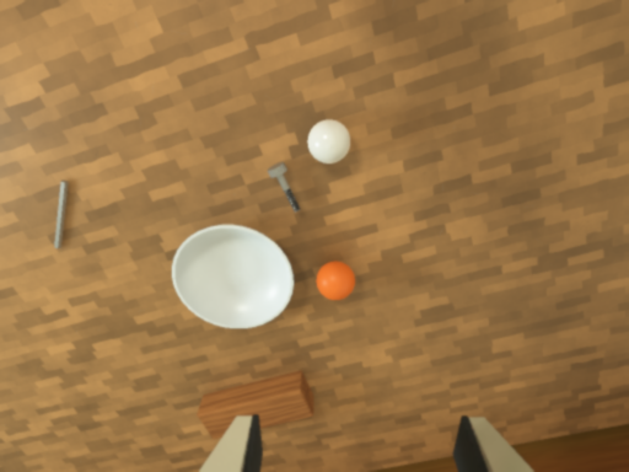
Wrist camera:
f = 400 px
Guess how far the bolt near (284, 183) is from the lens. 405 mm
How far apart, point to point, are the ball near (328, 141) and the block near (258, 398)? 341 mm
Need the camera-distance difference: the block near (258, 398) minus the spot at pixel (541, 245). 67 mm
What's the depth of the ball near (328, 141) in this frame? 359 mm
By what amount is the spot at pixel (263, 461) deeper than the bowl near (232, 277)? 152 mm
